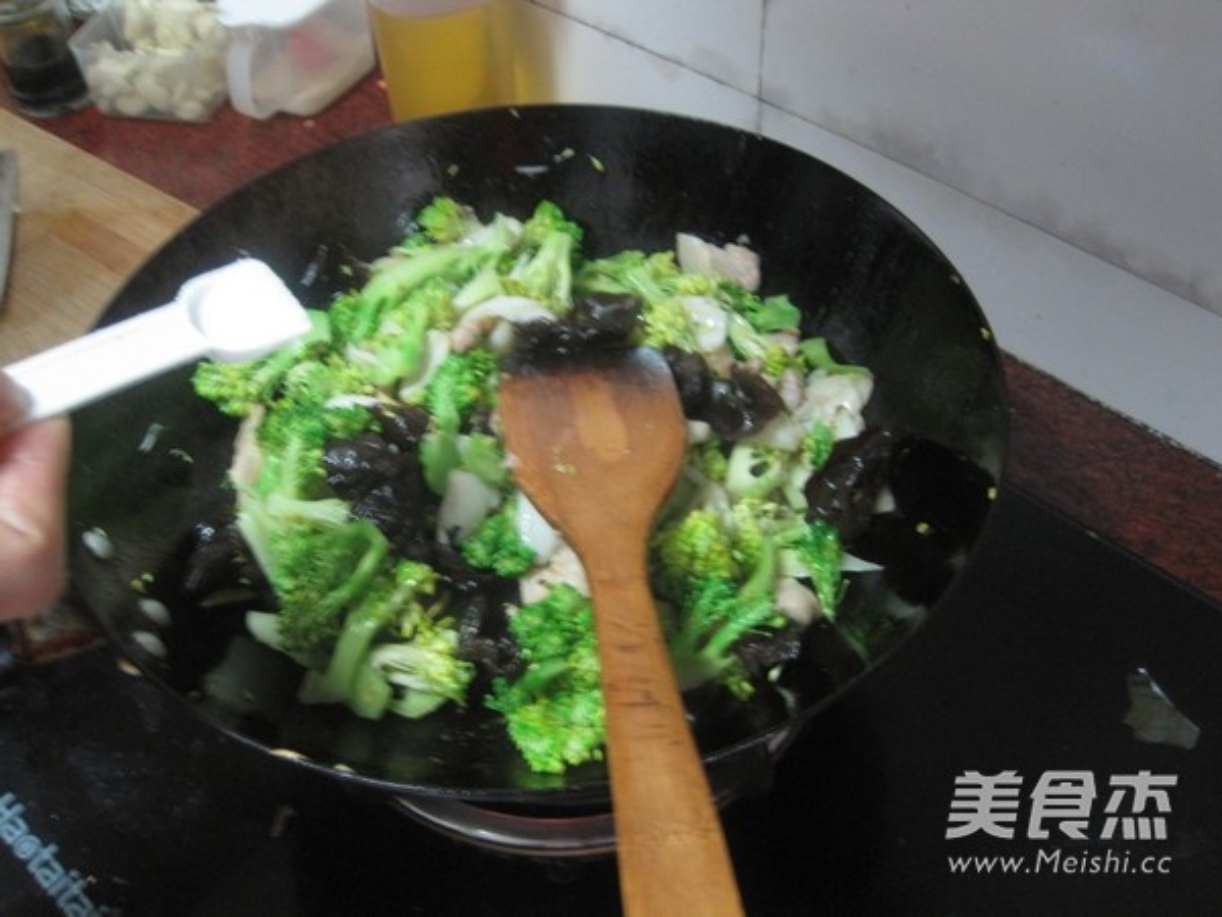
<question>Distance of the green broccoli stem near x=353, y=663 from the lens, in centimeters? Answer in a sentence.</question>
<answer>The range from the camera to the green broccoli stem near x=353, y=663 is 56.1 cm.</answer>
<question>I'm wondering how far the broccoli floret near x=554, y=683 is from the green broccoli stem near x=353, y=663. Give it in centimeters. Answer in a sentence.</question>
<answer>The green broccoli stem near x=353, y=663 and the broccoli floret near x=554, y=683 are 6.5 cm apart.</answer>
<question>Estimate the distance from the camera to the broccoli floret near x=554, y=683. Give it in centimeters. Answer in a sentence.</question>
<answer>Looking through the camera, the broccoli floret near x=554, y=683 is about 55.4 cm away.</answer>
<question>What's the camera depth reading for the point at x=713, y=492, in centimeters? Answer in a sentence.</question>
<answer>Looking through the camera, the point at x=713, y=492 is about 60.1 cm away.</answer>
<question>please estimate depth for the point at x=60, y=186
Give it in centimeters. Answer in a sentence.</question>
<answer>Judging by eye, the point at x=60, y=186 is 78.4 cm from the camera.</answer>
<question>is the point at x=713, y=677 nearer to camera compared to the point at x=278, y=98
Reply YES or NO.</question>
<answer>YES</answer>
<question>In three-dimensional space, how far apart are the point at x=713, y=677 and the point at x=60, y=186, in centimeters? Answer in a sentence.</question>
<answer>The estimated distance from the point at x=60, y=186 to the point at x=713, y=677 is 40.6 cm.</answer>
